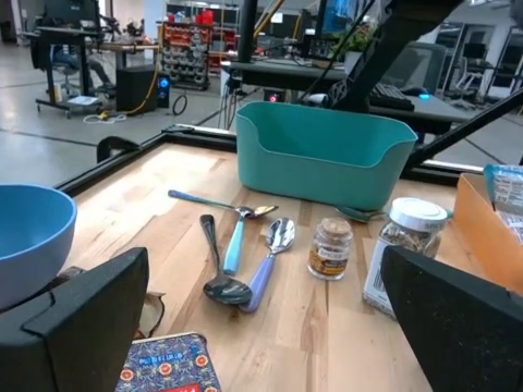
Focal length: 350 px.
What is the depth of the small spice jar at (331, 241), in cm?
36.7
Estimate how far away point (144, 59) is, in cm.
473.5
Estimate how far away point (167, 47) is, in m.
4.543
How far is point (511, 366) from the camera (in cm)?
6.3
